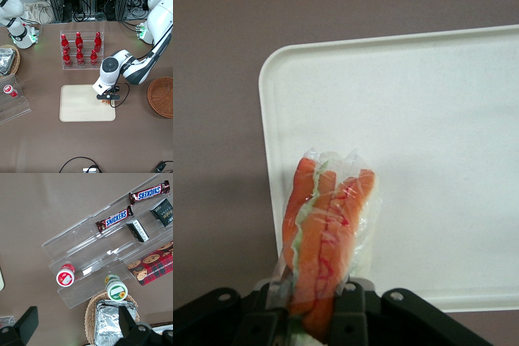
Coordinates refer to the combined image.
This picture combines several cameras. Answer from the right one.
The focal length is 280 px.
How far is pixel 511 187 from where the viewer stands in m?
0.271

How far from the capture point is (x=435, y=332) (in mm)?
89

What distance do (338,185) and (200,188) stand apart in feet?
0.600

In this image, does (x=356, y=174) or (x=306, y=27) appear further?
(x=306, y=27)

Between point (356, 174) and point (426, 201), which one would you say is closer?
point (356, 174)

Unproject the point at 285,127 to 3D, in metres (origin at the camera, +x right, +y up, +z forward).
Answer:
(-0.059, 0.043, 0.269)

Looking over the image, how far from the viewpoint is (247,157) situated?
0.277m

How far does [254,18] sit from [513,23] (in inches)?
9.21

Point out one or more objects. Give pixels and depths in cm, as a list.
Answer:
- sandwich (325, 238): 12.7 cm

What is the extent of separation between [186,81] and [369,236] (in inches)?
9.29

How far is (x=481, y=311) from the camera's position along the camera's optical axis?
0.291 metres

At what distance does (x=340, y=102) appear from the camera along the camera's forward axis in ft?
0.867

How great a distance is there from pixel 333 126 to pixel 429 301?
20.4 centimetres

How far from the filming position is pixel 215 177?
0.282m

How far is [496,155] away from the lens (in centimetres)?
26.7

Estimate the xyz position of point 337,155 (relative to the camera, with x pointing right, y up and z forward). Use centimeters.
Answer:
(-0.8, 1.6, 26.6)

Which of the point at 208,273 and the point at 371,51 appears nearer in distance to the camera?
the point at 371,51

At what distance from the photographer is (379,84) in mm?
261
